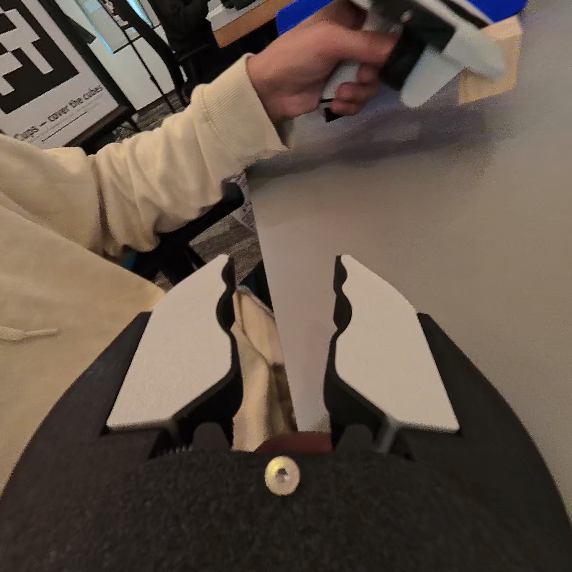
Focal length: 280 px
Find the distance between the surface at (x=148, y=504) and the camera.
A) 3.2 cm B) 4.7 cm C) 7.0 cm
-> B) 4.7 cm
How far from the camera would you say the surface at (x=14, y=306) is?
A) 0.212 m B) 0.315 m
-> A) 0.212 m
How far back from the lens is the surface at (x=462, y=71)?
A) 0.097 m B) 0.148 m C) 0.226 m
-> C) 0.226 m
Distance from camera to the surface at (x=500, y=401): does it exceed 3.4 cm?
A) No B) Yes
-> B) Yes
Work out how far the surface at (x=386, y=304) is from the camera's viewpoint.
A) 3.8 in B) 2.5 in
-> A) 3.8 in
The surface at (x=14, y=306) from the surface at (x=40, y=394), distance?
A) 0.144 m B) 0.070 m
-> B) 0.070 m
